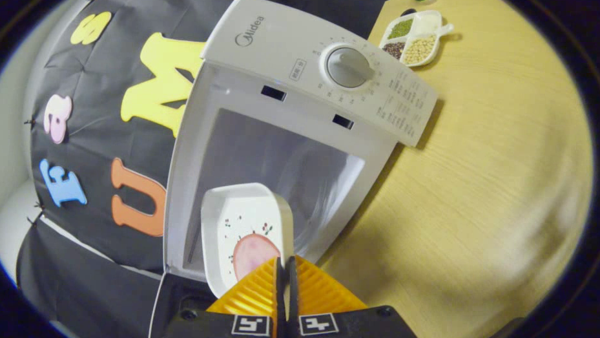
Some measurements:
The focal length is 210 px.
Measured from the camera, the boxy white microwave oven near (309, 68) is 14.5 cm away.
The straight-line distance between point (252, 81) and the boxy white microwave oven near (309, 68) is 5.5 cm.
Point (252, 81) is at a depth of 16.8 cm.
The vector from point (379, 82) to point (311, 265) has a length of 17.7 cm.
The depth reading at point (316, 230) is 28.6 cm.
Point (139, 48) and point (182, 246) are 71.8 cm apart.
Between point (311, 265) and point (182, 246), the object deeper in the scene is point (182, 246).
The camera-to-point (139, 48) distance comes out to 41.5 cm.
